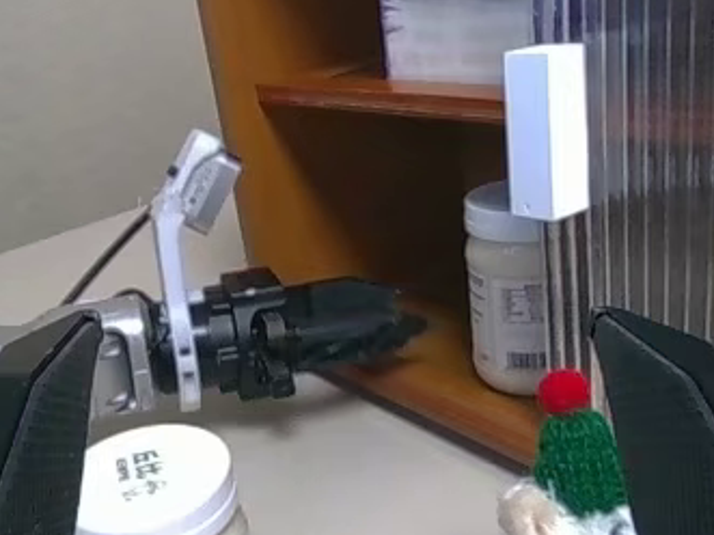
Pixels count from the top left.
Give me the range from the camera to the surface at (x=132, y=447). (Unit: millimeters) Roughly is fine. 281
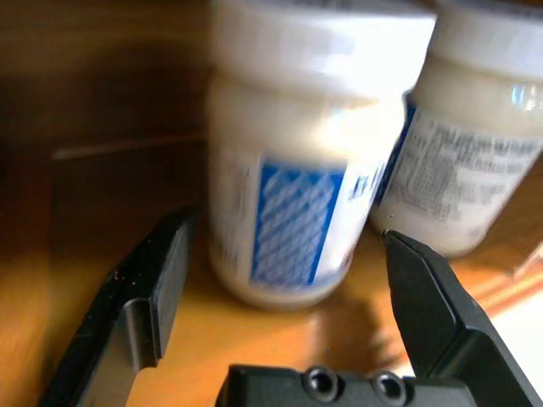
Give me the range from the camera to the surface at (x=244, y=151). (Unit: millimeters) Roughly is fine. 83
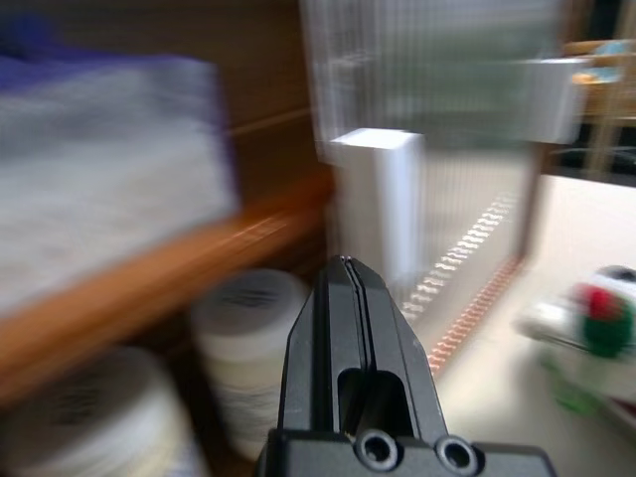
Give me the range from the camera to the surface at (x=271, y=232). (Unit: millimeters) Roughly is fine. 134
